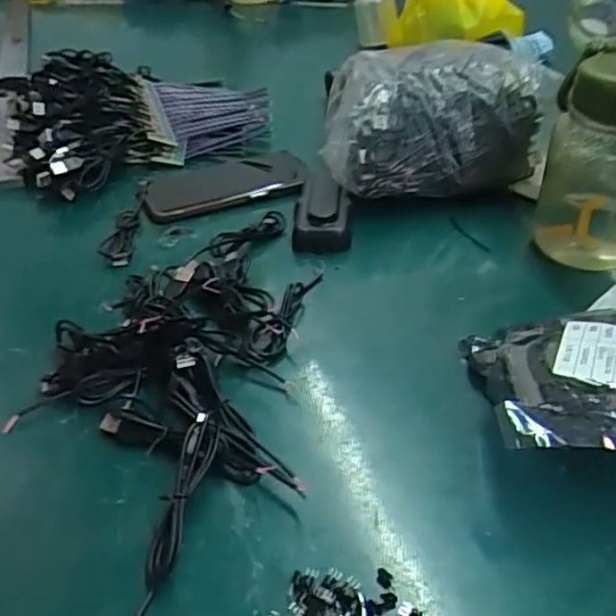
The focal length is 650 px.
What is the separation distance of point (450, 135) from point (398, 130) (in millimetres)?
47

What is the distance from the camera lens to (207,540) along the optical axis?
0.33 metres

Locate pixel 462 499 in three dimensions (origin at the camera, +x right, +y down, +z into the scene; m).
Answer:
(0.084, 0.105, 0.354)

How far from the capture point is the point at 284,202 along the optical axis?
61.8 centimetres

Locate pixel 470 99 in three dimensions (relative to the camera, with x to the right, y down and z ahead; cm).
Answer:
(14.0, -18.0, 55.7)

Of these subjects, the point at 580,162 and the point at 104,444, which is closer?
the point at 104,444

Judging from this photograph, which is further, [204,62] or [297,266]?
[204,62]

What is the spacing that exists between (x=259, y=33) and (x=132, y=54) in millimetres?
253

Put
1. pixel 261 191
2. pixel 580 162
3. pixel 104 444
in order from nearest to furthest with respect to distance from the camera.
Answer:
pixel 104 444, pixel 580 162, pixel 261 191

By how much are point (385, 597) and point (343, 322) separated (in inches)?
8.60

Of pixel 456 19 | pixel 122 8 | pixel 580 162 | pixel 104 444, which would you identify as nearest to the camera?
pixel 104 444

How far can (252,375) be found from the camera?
0.43 metres

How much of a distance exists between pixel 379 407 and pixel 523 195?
0.29m

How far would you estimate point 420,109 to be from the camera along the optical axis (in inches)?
21.69

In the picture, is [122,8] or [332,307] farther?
[122,8]

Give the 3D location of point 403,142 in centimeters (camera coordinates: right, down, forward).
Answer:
(8.2, -14.3, 55.6)

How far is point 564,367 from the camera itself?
362 mm

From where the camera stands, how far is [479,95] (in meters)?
0.56

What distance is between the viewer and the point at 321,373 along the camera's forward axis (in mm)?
430

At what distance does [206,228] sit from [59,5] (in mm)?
849

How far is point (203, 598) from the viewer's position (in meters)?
0.31

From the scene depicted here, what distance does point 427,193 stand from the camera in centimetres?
58.0

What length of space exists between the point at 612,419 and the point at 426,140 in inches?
12.36
